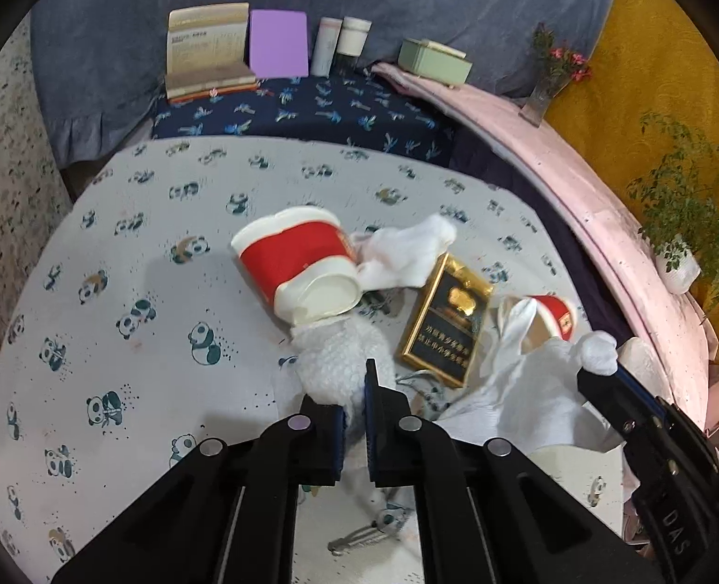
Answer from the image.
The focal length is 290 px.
Give the 3D distance separating the spot at pixel (588,285) and the spot at pixel (414,140). Round it. Write numbers in words.
Fifty-four centimetres
How far is the spot at pixel (462,258) to the spot at pixel (407,83)? Round it. Write numbers in words.
Sixty-five centimetres
Which is the more distant of the spot at pixel (272,365) and the spot at pixel (462,258)?
The spot at pixel (462,258)
